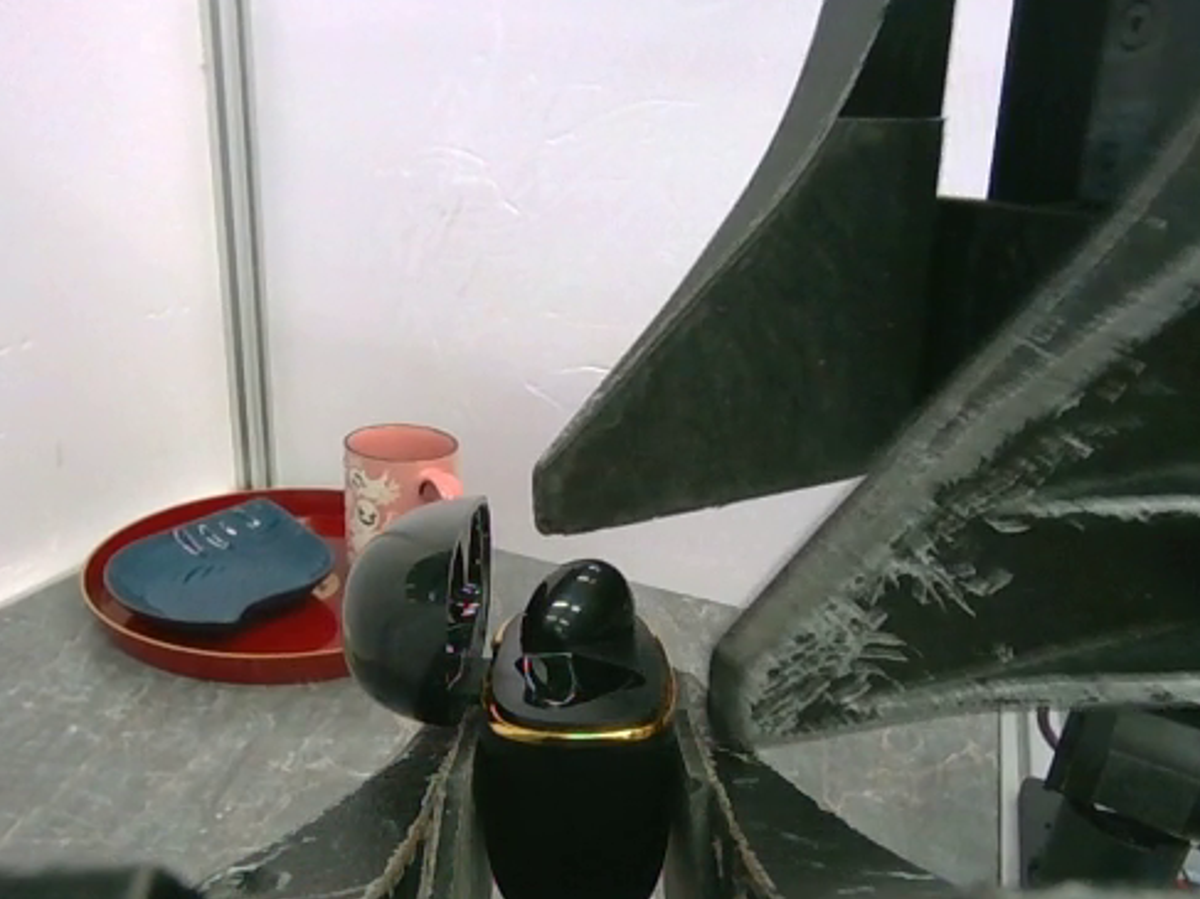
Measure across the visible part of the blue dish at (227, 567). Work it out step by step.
Physical size ≈ 15.9 cm
Opposite edges: (126, 606), (316, 537)
Size in the image = √((316 − 126)² + (606 − 537)²) = 202 px
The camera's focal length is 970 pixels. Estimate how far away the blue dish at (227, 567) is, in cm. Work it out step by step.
Depth = focal length × physical size / size in the image = 970 × 15.9 / 202 = 76.4 cm
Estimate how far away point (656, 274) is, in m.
0.776
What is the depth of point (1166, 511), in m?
0.106
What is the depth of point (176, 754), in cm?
57.5
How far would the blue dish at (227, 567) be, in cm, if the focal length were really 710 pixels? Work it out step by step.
Depth = focal length × physical size / size in the image = 710 × 15.9 / 202 = 55.9 cm
